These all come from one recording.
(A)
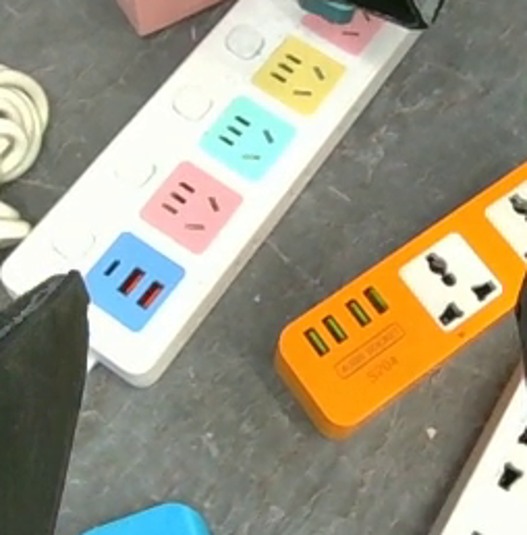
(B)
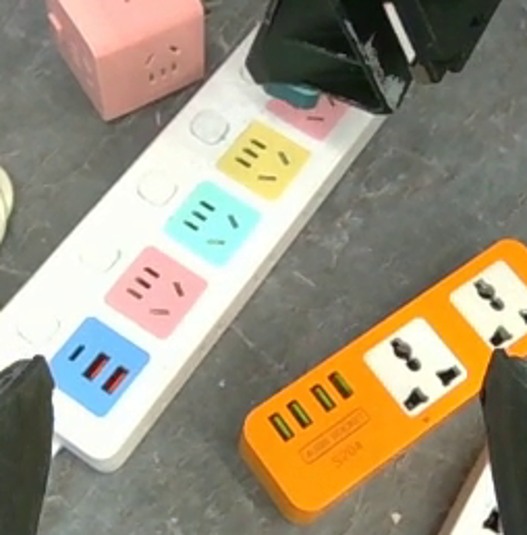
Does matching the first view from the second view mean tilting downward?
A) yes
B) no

A)

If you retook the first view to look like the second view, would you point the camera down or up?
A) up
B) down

A)

